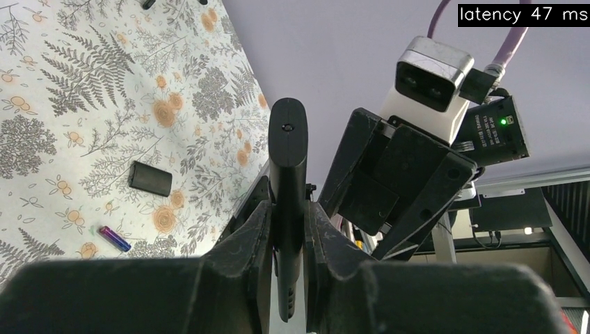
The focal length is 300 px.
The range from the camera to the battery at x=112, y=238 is 367mm.
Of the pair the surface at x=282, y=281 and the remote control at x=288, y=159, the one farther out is the surface at x=282, y=281.
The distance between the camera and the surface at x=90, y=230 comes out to 351mm.
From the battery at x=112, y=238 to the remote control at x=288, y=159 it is 357mm.
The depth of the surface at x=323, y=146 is 912mm.
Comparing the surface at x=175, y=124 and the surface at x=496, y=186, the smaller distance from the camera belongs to the surface at x=175, y=124.
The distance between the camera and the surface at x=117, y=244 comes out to 373mm.
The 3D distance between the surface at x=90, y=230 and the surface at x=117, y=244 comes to 35mm.
